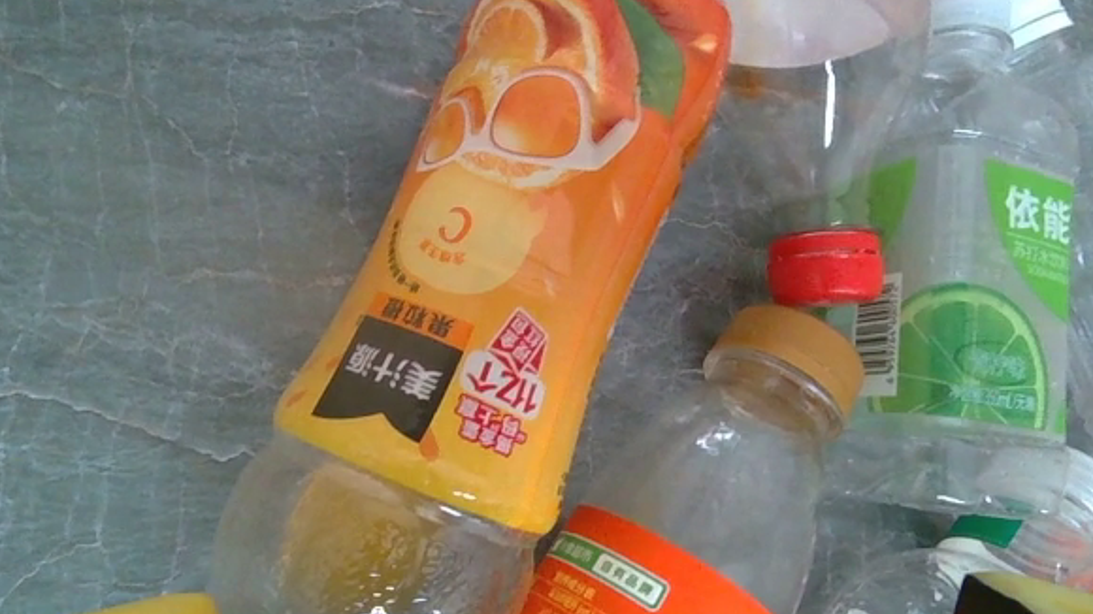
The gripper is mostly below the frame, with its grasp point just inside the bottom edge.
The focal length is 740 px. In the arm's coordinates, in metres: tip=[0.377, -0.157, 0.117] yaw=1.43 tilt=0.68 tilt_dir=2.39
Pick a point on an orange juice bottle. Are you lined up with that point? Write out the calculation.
Orange juice bottle: pixel (490, 262)
Spot straight below the gripper: (481, 551)
Offset right in the picture: about 0.001 m
Offset up in the picture: about 0.054 m
Picture right, in the arm's axes = (cos(yaw), sin(yaw)) = (cos(1.43), sin(1.43)) = (0.140, 0.990)
Picture up, in the arm's axes = (-sin(yaw), cos(yaw)) = (-0.990, 0.140)
Move = offset right * picture right + offset up * picture up = 0.001 * (0.140, 0.990) + 0.054 * (-0.990, 0.140) = (-0.053, 0.009) m
New position = tip + move = (0.377, -0.157) + (-0.053, 0.009) = (0.324, -0.148) m
Length of the move = sqrt((-0.053)^2 + 0.009^2) = 0.054 m
Lined up (within 0.02 m)? 0.054 >= 0.02, so no
